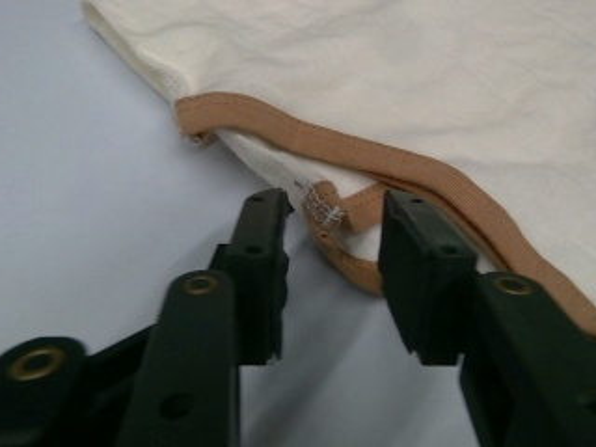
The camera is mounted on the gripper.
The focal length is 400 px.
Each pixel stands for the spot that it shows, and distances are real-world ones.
spatial distance the point at [274, 146] to the point at [388, 360] - 69 mm
the point at [71, 131] camera range - 130 mm
the point at [565, 230] vs the point at [388, 360] farther - The point at [565, 230]
the point at [559, 226] z distance from camera - 128 mm
measured distance the point at [552, 239] to the point at [565, 230] - 7 mm
dist the point at [587, 170] to the point at [559, 226] - 29 mm
